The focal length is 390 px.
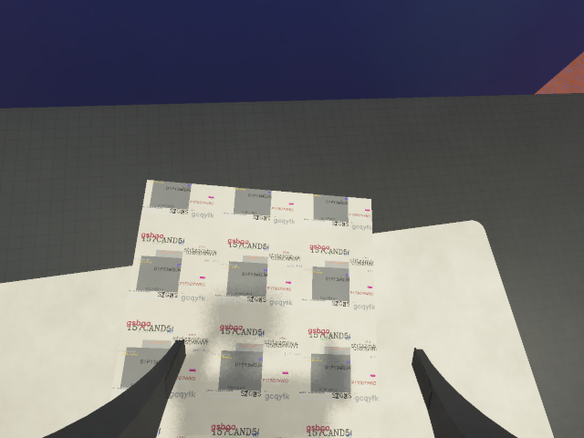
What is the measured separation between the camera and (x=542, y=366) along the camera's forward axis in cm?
35.3

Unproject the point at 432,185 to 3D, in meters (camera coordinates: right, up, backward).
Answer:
(0.141, 0.034, -0.398)

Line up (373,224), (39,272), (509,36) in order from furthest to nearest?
(509,36)
(373,224)
(39,272)

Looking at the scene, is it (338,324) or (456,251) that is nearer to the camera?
(338,324)

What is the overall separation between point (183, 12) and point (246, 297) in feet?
1.598

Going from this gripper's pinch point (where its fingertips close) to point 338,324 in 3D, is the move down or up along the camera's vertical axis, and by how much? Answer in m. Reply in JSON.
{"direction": "down", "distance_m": 0.040}

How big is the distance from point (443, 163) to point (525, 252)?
11.7 centimetres

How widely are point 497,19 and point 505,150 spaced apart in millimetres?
423

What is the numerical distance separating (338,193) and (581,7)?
0.676 m

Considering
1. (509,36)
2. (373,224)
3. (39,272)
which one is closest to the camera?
(39,272)

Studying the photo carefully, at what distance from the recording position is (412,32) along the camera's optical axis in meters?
0.709

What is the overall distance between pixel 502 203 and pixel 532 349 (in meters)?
0.142

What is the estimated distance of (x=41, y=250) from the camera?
0.325m

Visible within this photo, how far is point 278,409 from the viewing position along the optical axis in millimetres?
311

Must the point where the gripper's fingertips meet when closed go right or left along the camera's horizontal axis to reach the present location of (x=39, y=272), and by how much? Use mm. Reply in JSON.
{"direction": "left", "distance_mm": 207}

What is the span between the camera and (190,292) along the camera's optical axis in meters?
0.330

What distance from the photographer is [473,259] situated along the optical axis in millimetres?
377

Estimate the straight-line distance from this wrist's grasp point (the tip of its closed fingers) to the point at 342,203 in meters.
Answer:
0.238

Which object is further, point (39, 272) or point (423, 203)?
point (423, 203)

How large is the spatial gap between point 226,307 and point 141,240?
9.3cm

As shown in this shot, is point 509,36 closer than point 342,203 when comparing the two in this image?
No

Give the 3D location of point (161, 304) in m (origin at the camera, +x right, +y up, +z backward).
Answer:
(-0.108, -0.070, -0.323)

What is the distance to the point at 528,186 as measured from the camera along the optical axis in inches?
16.30

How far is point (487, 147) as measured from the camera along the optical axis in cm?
42.3

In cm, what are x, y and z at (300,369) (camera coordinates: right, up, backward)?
(0.7, -12.3, -32.2)

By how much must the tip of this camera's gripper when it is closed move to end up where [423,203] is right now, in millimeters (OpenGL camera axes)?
(128, 66, -239)

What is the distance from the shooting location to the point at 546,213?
0.406 m
